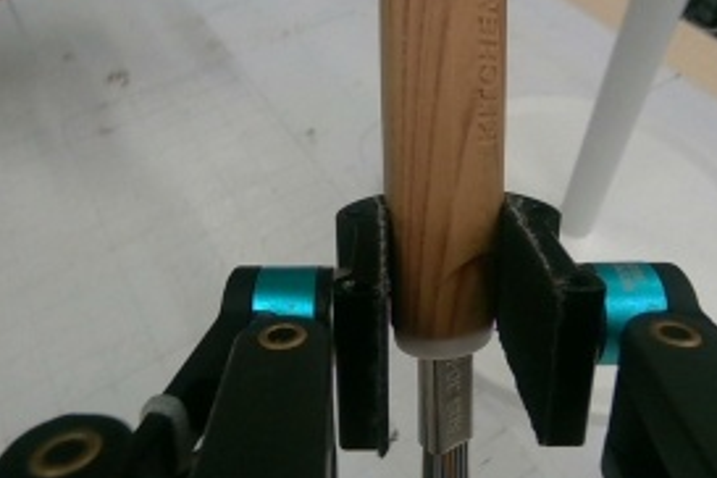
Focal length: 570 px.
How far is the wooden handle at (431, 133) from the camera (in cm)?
9.2
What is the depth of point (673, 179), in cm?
32.1
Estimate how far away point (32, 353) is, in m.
0.277
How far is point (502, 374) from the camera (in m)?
0.257
